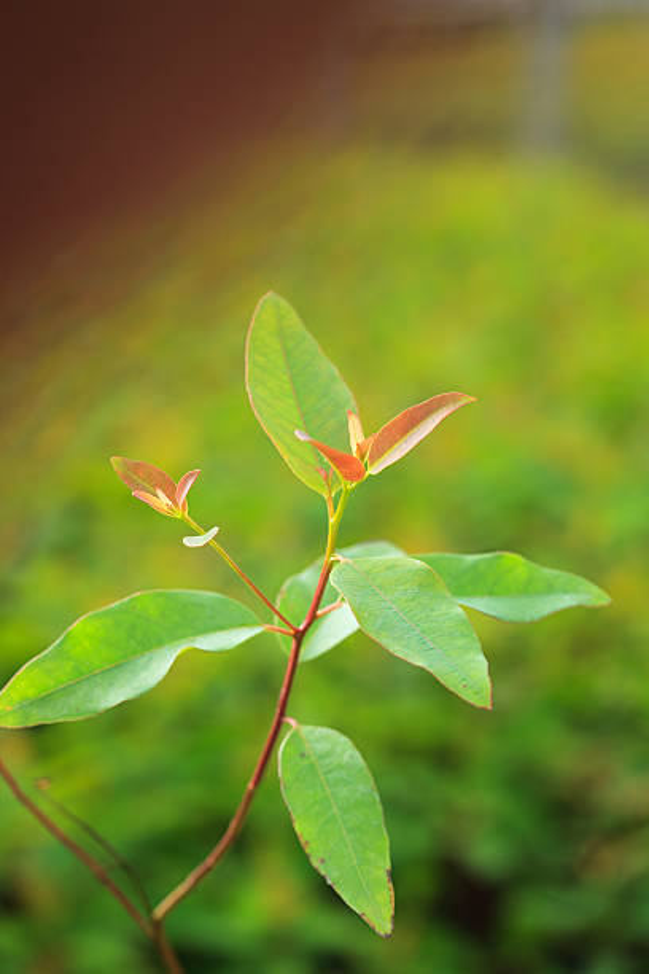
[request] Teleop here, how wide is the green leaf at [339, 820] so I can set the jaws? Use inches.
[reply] 1.1
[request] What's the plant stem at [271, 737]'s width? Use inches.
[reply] 0.1
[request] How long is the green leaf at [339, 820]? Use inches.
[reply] 2.8
